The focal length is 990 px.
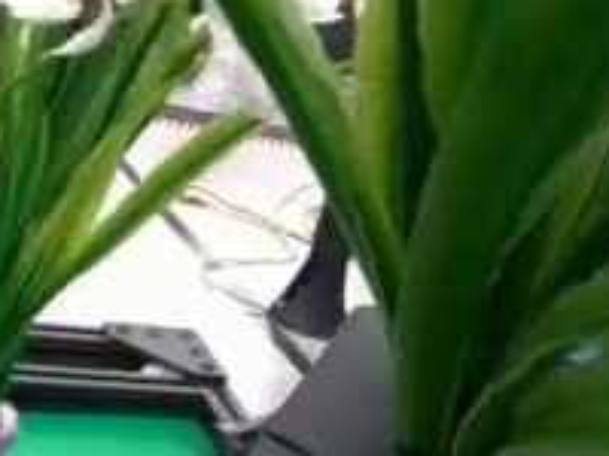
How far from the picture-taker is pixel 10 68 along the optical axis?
0.638 feet

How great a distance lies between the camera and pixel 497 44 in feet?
0.23

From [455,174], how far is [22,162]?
14.9cm

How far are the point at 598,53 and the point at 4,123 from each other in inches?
6.20

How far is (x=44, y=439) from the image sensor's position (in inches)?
19.25

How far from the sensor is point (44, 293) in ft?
0.74

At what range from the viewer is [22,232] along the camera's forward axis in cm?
21.6

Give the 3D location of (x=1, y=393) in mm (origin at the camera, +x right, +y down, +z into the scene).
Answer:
(-78, 43, 256)

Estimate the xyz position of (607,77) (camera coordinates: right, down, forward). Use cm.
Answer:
(2.2, -1.1, 7.1)

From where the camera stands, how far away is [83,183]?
8.25 inches

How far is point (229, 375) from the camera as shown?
584 millimetres

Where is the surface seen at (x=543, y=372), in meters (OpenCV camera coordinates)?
(0.019, 0.011, 0.078)

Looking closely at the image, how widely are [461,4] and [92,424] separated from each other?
0.47 meters

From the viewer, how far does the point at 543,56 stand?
2.76 inches

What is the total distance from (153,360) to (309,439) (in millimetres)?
512

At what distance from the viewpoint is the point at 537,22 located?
0.07 m

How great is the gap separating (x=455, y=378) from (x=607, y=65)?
3.0 cm
